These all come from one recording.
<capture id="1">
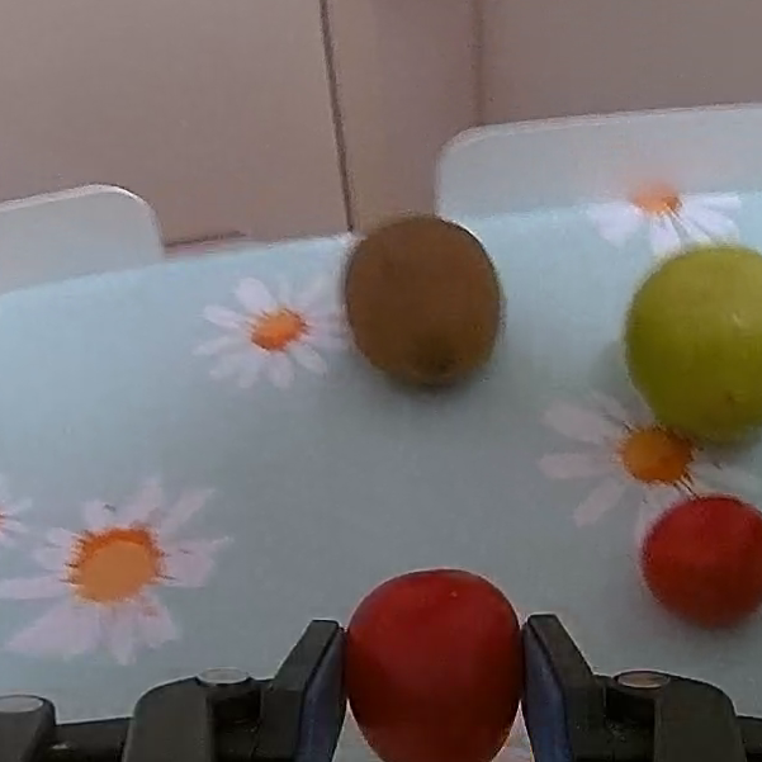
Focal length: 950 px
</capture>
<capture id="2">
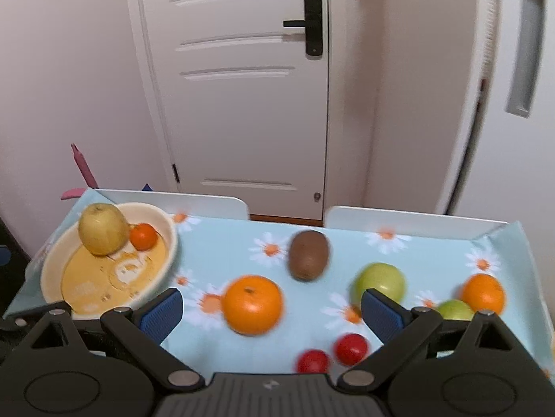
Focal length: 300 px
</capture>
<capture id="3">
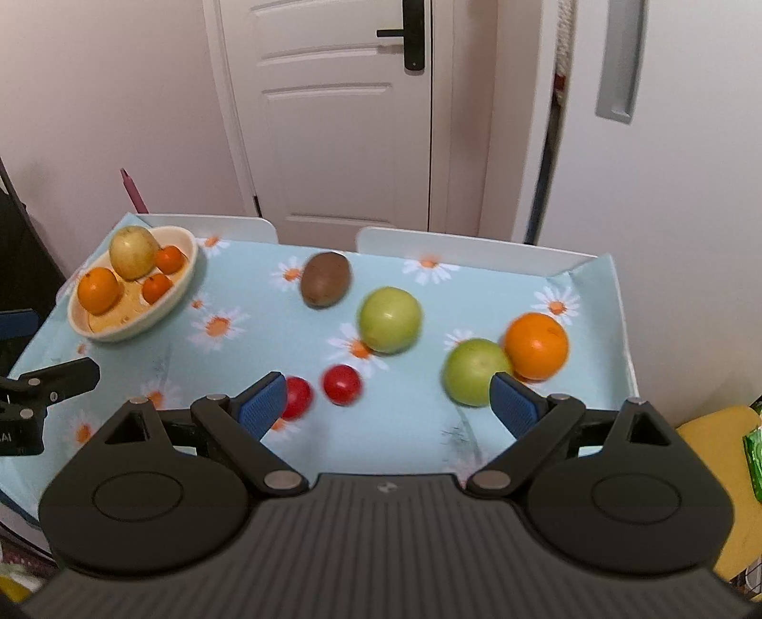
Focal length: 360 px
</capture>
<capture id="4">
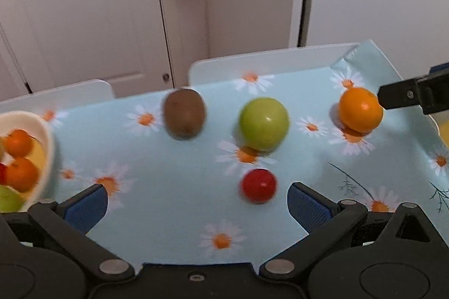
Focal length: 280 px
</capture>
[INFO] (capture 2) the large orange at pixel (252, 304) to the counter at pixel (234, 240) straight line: 138mm
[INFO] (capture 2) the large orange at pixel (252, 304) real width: 62mm
